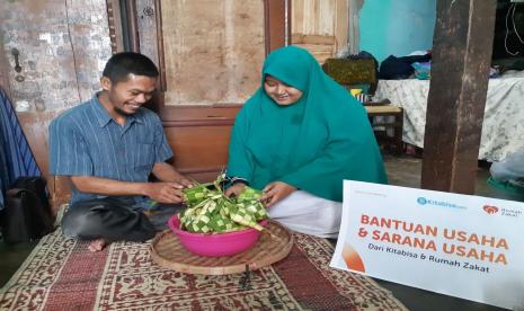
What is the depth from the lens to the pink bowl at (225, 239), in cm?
149.2
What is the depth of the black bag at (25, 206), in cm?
212.1
